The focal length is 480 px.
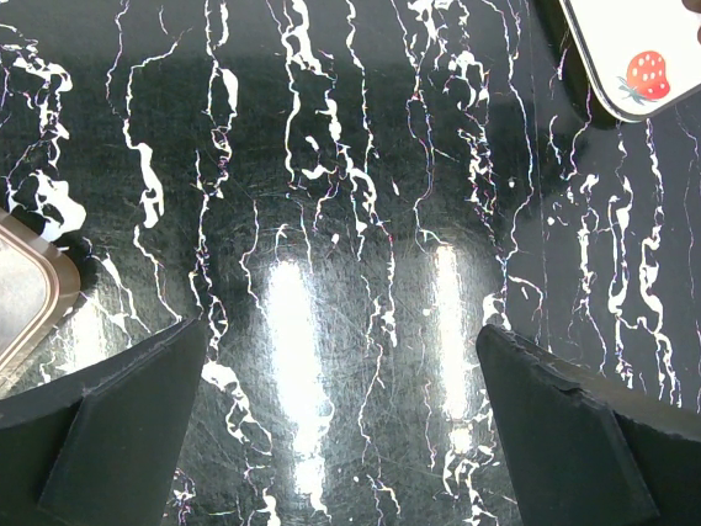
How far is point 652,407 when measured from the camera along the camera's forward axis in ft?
0.276

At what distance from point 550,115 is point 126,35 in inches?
12.73

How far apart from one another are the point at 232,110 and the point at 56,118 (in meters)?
0.104

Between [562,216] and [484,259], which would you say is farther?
[562,216]

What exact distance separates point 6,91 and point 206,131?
0.369ft

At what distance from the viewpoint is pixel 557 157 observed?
404mm

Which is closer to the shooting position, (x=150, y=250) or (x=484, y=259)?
(x=150, y=250)

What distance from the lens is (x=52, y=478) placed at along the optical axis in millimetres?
72

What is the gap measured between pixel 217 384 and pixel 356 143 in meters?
0.193

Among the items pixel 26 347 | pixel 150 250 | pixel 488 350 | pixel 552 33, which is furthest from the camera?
pixel 552 33

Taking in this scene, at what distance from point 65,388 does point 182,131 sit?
0.251 m

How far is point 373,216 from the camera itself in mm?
351

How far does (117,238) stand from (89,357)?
7.5 centimetres

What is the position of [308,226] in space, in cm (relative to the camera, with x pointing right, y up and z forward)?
(-2.9, 2.6, 33.5)

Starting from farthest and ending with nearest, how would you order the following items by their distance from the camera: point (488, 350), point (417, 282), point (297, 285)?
1. point (417, 282)
2. point (297, 285)
3. point (488, 350)

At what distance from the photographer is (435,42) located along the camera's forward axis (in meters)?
0.366

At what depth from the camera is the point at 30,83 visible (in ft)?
0.918

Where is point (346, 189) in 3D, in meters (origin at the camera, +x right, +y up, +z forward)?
(-0.003, 0.053, 0.344)

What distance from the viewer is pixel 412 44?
35.9 cm

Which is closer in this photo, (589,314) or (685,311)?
(589,314)

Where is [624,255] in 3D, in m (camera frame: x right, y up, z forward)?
(0.245, 0.007, 0.429)

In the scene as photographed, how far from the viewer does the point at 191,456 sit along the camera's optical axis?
0.311 meters

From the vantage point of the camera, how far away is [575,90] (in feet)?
1.343
